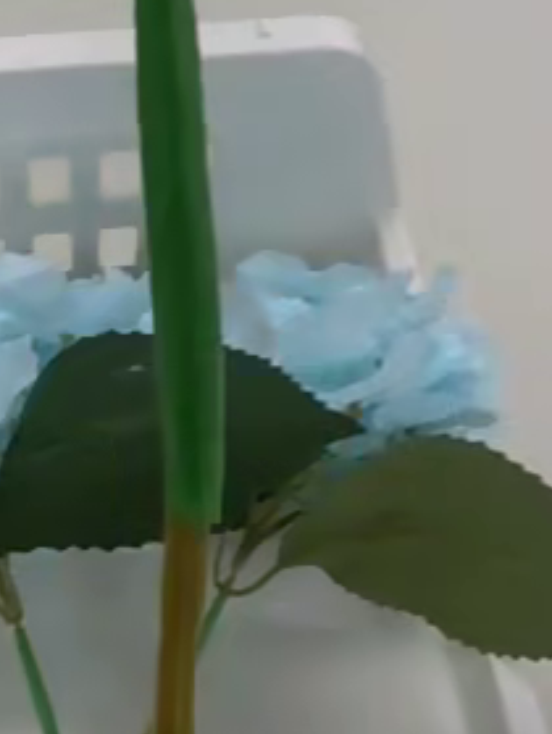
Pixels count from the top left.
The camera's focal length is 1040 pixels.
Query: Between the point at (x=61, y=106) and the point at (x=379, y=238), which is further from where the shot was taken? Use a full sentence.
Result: Of the point at (x=379, y=238) and the point at (x=61, y=106), the more distant from the viewpoint is the point at (x=379, y=238).
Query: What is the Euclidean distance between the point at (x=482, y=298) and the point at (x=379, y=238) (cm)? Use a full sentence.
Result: Taking depth into account, the point at (x=482, y=298) and the point at (x=379, y=238) are 6.7 cm apart.
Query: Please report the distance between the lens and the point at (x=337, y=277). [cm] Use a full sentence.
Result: The estimated depth of the point at (x=337, y=277) from the camera is 33.6 cm.
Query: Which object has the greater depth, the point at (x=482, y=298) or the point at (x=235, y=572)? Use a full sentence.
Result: In this photo, of the point at (x=482, y=298) and the point at (x=235, y=572), the more distant one is the point at (x=482, y=298).
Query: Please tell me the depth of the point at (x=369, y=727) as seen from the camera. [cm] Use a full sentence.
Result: The range from the camera to the point at (x=369, y=727) is 35.6 cm.
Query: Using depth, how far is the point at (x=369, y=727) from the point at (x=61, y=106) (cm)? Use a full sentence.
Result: The 3D distance between the point at (x=369, y=727) and the point at (x=61, y=106) comes to 23.4 cm.
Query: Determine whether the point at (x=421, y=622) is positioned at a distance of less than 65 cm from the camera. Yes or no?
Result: Yes
